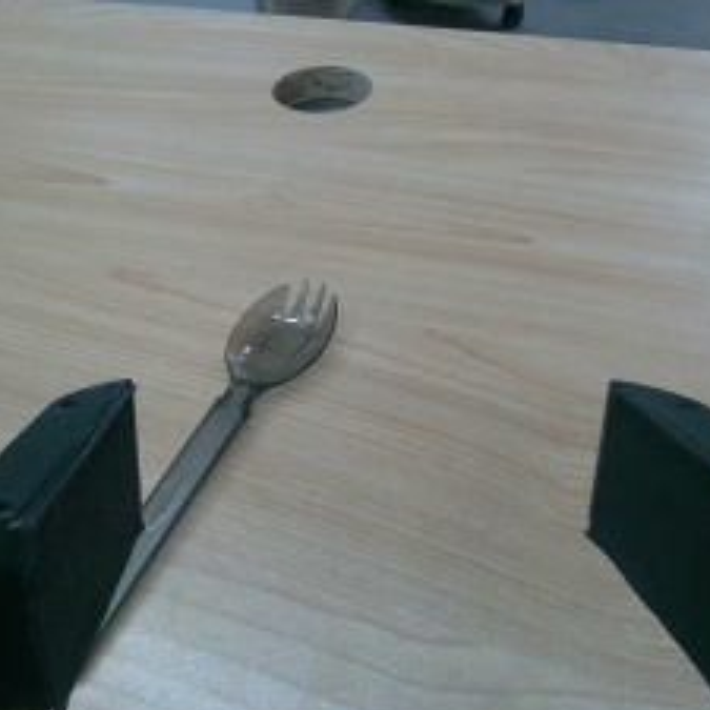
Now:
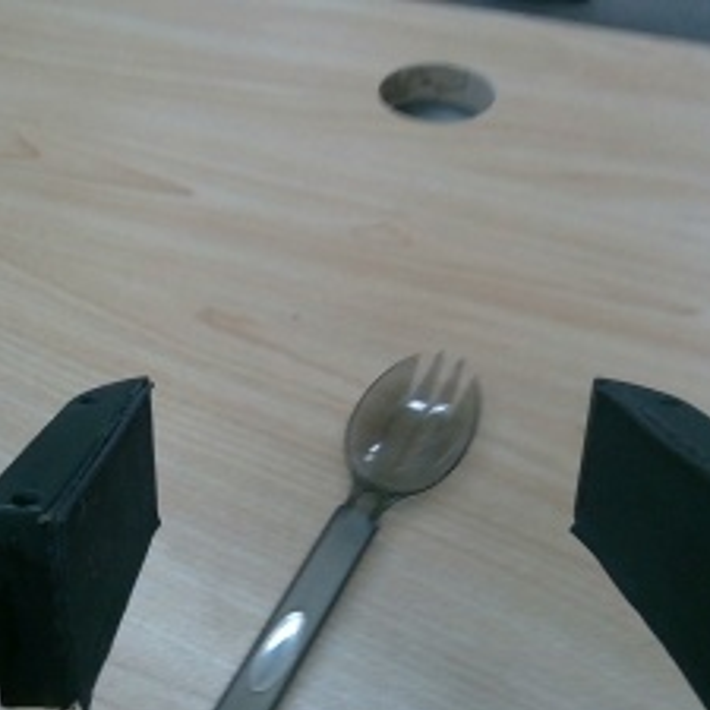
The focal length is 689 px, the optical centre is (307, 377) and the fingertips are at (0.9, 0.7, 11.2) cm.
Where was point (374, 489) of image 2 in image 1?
[245, 384]
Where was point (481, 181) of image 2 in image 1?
[355, 155]
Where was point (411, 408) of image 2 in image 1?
[283, 323]
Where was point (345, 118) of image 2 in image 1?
[242, 114]
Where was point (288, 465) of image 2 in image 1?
[181, 377]
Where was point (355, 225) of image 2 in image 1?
[246, 196]
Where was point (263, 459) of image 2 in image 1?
[160, 374]
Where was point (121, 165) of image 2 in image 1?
[46, 165]
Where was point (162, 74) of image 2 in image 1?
[83, 90]
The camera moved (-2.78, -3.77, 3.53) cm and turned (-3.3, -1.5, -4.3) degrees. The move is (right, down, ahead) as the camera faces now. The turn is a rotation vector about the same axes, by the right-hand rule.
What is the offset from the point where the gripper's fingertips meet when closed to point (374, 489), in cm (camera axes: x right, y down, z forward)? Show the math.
In image 1: (245, 384)
Lens distortion: small
Corrected for the turn = (245, 384) rotated by (3.3, 1.5, 4.3) degrees = (264, 340)
Parallax in y = 340 − 489 = -149 px
Pixels from centre = 340 − 377 = -37 px
Depth = (focal length × move down − pixels from centre × move ahead) / parallax = (689 × (-3.77) − (-37) × 3.53) / (-149) = (-2597.53 − (-130.61)) / (-149) = -2466.92 / (-149) = 16.6 cm
Right of the camera = (x − centre x) × depth / focal length = (374 − 307) × 16.6 / 689 = 1.6 cm
Down from the camera = (y − centre y) × depth / focal length = (489 − 377) × 16.6 / 689 = 2.7 cm
From the fingertips = (right, down, depth) − fingertips = (1.6, 2.7, 16.6) − (0.9, 0.7, 11.2) = (0.7, 2.0, 5.4) cm
Between the fingers? no
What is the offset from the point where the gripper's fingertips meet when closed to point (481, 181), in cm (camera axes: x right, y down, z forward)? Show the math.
In image 1: (355, 155)
Lens distortion: small
Corrected for the turn = (355, 155) rotated by (3.3, 1.5, 4.3) degrees = (393, 115)
Parallax in x = 393 − 481 = -88 px
Pixels from centre = 393 − 307 = 86 px
Depth = (focal length × move right − pixels from centre × move ahead) / parallax = (689 × (-2.78) − 86 × 3.53) / (-88) = (-1915.42 − 303.58) / (-88) = -2219 / (-88) = 25.2 cm
Right of the camera = (x − centre x) × depth / focal length = (481 − 307) × 25.2 / 689 = 6.4 cm
Down from the camera = (y − centre y) × depth / focal length = (181 − 377) × 25.2 / 689 = -7.2 cm
From the fingertips = (right, down, depth) − fingertips = (6.4, -7.2, 25.2) − (0.9, 0.7, 11.2) = (5.5, -7.9, 14.0) cm
Between the fingers? no
